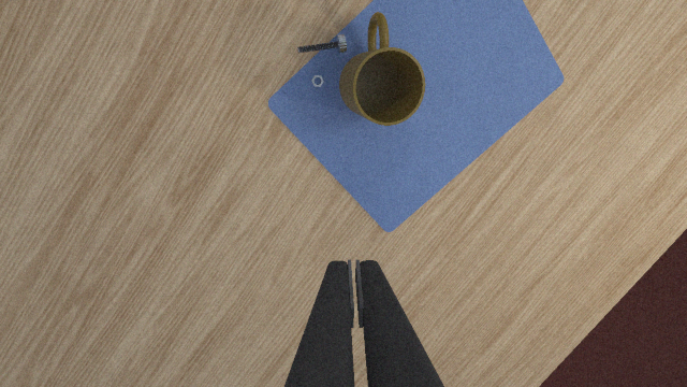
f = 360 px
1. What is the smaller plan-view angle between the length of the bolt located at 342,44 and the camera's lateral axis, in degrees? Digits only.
8
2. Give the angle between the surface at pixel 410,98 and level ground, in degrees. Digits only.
90
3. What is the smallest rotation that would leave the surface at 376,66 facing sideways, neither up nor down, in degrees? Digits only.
90
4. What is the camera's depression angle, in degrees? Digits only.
69
